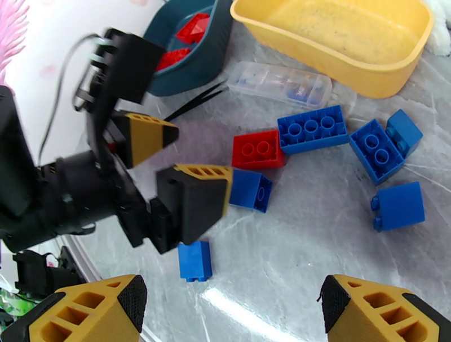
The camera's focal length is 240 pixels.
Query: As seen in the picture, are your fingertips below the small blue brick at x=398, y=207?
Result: Yes.
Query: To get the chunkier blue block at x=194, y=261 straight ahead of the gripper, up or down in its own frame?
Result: Down.
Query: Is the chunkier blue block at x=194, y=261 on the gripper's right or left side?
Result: Left.
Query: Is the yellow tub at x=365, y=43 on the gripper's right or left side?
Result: Right.
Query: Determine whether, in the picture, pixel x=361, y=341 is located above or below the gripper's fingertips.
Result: Below.
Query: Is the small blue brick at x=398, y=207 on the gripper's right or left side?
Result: Right.
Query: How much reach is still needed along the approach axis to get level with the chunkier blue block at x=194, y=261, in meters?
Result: 0.105 m.
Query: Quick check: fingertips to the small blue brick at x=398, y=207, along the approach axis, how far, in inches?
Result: 2.2 in.
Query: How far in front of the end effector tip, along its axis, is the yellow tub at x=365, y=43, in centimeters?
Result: 20.6 cm.
